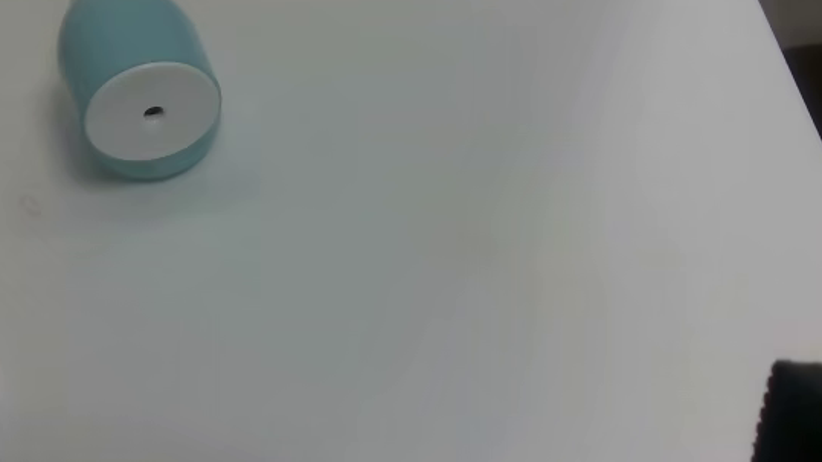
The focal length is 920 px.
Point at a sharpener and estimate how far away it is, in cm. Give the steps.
Location: (138, 81)
Edge pixels: (71, 93), (201, 48)
Apparent span = √((201 − 71)² + (93 − 48)²) = 138 px
True span ≈ 5.7 cm
Depth = focal length × true span ÷ apparent span = 920 × 5.7 ÷ 138 = 38.0 cm
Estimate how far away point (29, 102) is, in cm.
48.9
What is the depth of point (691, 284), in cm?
39.2
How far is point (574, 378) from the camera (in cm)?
37.0
